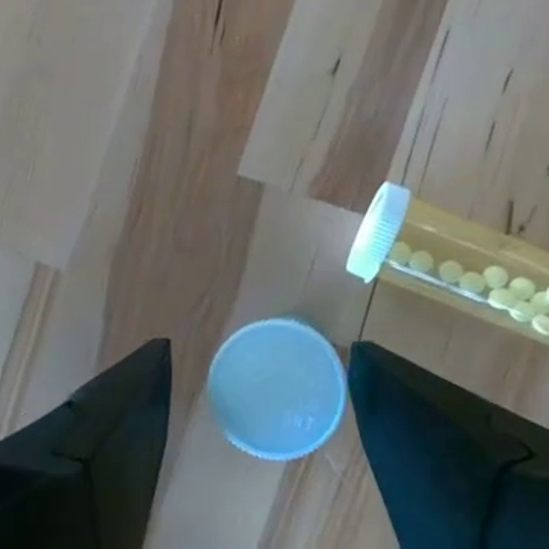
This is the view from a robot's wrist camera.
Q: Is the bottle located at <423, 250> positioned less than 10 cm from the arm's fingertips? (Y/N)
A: Y.
